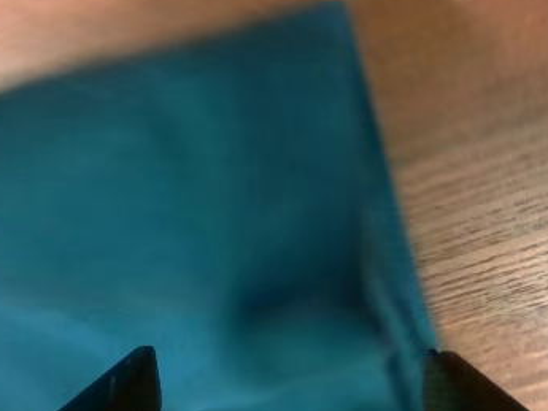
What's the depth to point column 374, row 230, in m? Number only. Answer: 0.140
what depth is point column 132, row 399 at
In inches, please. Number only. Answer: 3.2
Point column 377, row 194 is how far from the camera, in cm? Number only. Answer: 13.7
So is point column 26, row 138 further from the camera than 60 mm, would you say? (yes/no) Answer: Yes
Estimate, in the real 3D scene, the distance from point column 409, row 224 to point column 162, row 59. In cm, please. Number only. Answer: 7.8
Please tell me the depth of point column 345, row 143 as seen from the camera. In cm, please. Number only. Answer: 13.4
